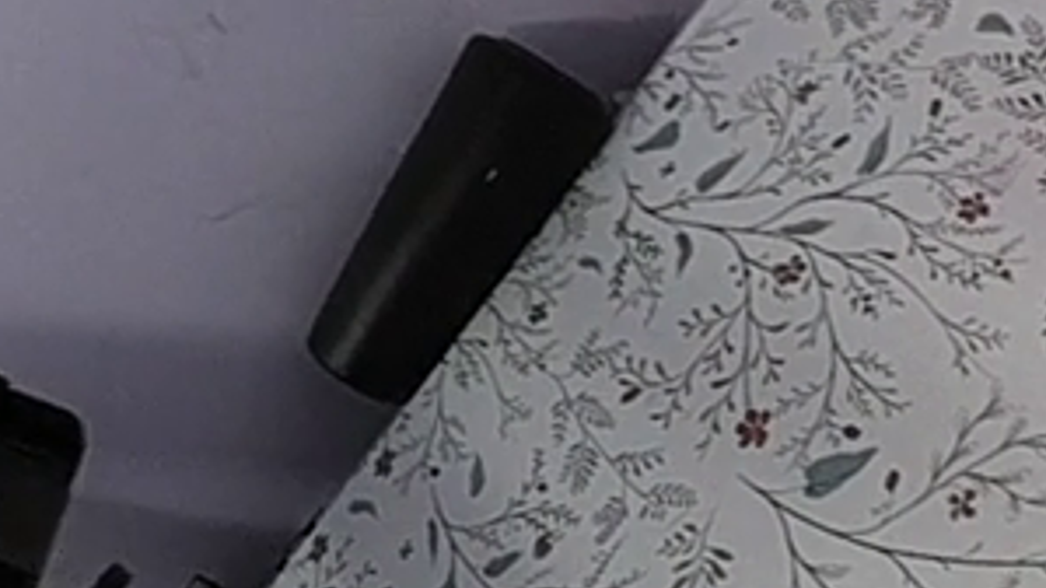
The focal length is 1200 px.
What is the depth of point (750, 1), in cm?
66.2
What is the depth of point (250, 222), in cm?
69.2
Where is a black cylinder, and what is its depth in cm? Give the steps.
Position in the image: (512, 138)
Edges: (349, 385), (552, 66)
Apparent span = √((552 − 349)² + (385 − 66)²) = 378 px
Real span ≈ 21.4 cm
Depth = focal length × real span ÷ apparent span = 1200 × 21.4 ÷ 378 = 67.9 cm
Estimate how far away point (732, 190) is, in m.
0.579
